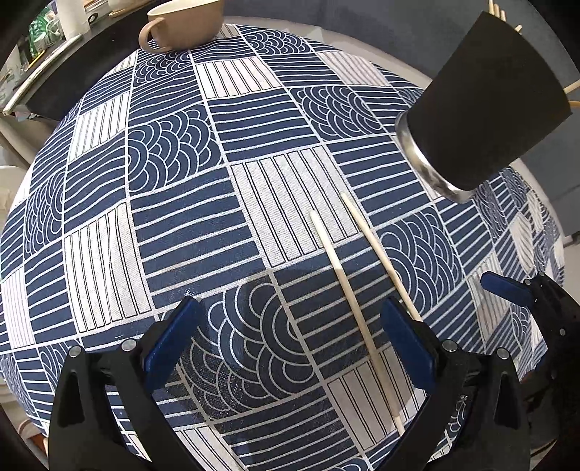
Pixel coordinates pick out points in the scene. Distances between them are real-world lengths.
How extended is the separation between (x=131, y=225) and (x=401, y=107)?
283 millimetres

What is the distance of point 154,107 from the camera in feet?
0.490

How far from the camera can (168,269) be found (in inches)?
4.57

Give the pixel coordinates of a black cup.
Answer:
(486, 105)

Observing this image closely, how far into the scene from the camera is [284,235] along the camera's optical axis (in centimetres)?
13.4

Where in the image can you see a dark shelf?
(54, 73)

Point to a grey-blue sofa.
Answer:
[362,32]

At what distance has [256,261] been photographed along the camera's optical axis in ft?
0.414

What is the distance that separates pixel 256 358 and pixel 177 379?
5.0 centimetres

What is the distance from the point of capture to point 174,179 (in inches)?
5.24

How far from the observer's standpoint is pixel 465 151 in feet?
0.421

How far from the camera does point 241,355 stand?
0.357ft

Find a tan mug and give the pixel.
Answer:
(185, 21)

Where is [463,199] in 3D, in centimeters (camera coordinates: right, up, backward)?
(17.5, 3.6, -17.1)

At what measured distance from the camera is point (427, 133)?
0.151 m

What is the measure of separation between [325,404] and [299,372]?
0.095ft

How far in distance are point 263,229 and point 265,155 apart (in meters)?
0.055

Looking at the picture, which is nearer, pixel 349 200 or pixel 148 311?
pixel 148 311

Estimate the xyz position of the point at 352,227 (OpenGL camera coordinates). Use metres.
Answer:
(0.042, 0.005, -0.143)

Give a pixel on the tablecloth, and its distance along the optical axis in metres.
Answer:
(174, 232), 0.123 metres

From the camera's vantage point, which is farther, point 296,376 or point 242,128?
point 242,128

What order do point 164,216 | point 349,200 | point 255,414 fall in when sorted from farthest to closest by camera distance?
1. point 349,200
2. point 164,216
3. point 255,414
